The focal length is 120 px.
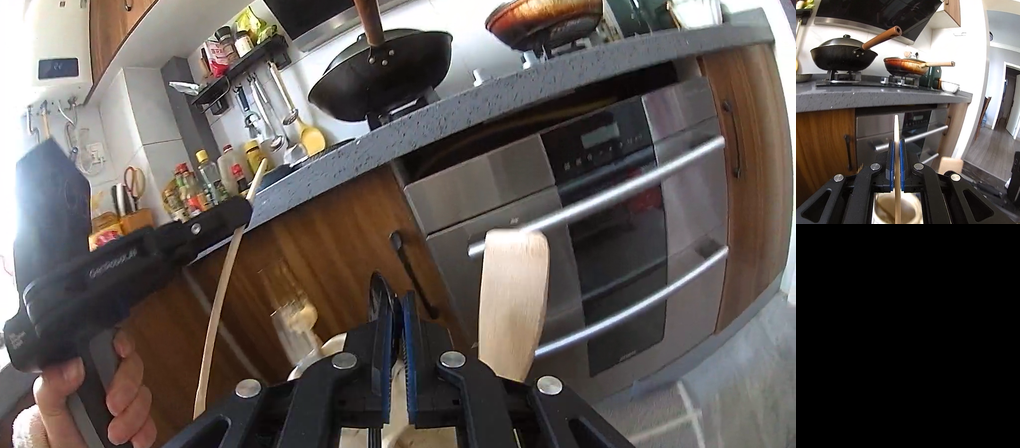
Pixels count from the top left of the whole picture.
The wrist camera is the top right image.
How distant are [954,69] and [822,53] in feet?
3.722

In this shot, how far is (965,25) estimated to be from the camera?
88.7 cm

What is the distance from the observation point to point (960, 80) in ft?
3.543

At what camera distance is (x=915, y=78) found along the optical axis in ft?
2.616

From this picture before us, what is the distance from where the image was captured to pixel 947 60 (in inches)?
44.78

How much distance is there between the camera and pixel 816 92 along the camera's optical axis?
0.214m

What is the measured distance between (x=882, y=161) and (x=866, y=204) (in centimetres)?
4.4

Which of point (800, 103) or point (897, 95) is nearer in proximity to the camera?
point (800, 103)

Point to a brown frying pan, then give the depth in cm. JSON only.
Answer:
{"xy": [905, 67], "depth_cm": 66.6}

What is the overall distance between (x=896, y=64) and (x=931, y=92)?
11.13 inches

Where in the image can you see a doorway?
(1013, 102)

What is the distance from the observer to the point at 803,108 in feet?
0.640

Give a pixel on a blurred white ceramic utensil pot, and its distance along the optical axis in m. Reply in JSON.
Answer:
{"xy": [910, 211], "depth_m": 0.146}

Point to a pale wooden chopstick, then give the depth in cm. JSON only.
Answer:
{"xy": [896, 128], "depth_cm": 13.8}

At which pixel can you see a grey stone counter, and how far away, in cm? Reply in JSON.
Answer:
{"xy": [820, 99], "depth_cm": 22.2}

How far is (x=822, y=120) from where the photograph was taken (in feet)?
0.851

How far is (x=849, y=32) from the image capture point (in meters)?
0.658

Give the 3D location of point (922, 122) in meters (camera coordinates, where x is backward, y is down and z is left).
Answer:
(-0.581, 0.051, -0.069)

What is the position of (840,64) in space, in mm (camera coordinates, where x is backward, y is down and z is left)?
(-406, -201, 274)

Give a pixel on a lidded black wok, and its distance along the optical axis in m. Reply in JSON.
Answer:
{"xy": [843, 58], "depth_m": 0.385}

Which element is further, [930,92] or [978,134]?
[978,134]

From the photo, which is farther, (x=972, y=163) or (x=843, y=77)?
(x=972, y=163)

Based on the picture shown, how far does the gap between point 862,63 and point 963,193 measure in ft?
1.833
